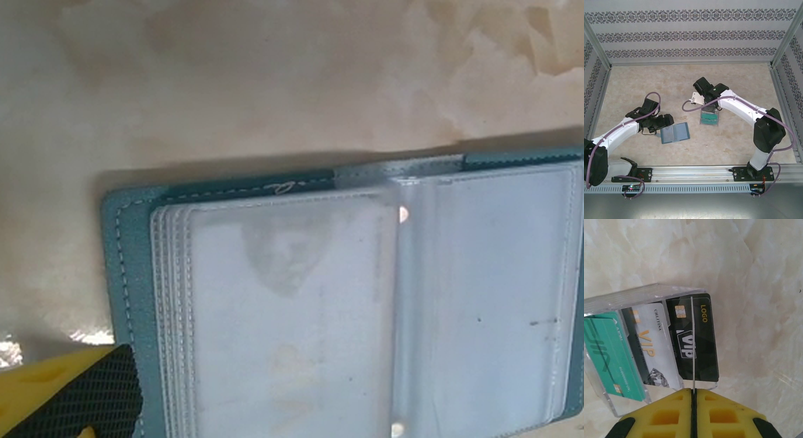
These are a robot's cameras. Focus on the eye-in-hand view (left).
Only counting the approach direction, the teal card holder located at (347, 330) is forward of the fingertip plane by 5.1 cm.
